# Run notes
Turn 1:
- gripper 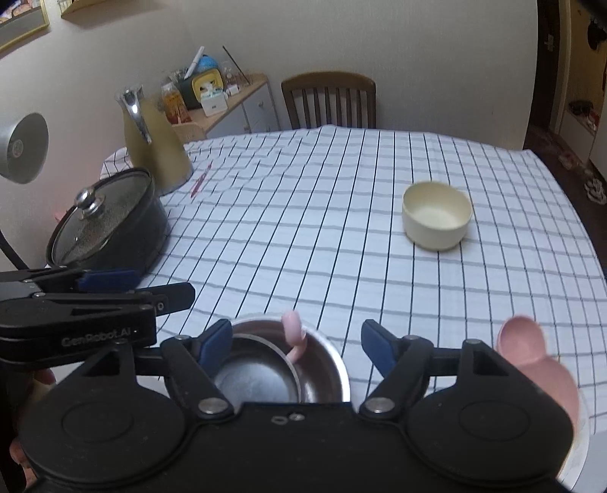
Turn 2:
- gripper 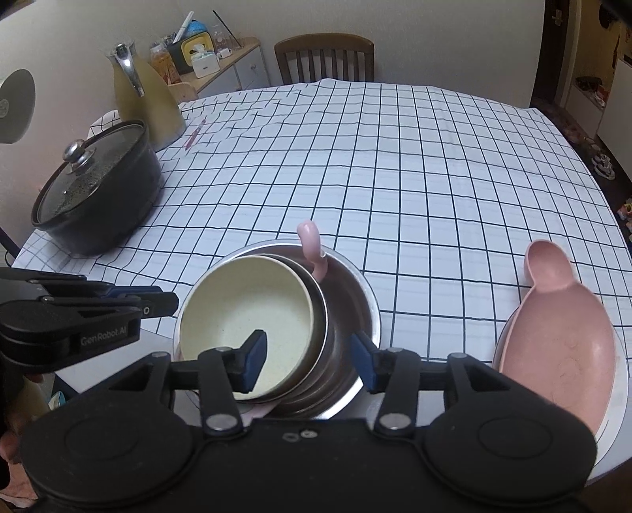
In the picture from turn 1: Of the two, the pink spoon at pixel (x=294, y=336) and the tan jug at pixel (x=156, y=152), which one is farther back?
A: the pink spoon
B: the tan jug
B: the tan jug
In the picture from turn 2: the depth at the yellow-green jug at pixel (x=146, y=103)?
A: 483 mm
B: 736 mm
A: 483 mm
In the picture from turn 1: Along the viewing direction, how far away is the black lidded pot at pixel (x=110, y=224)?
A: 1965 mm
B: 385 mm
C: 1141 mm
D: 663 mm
B: 385 mm
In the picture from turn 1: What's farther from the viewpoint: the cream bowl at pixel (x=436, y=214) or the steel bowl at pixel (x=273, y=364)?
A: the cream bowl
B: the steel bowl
A: the cream bowl
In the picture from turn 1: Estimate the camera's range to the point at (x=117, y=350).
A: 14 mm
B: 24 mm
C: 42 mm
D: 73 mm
D: 73 mm
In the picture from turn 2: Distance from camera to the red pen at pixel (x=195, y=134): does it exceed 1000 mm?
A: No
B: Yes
A: No
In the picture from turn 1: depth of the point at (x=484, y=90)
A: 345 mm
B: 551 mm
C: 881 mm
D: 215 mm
C: 881 mm
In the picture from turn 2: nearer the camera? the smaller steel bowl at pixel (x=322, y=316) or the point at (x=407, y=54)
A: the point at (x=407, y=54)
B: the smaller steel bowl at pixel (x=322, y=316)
B: the smaller steel bowl at pixel (x=322, y=316)
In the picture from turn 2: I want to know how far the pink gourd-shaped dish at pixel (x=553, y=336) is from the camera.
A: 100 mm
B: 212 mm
B: 212 mm
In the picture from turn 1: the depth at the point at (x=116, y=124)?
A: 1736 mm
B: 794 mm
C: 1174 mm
B: 794 mm
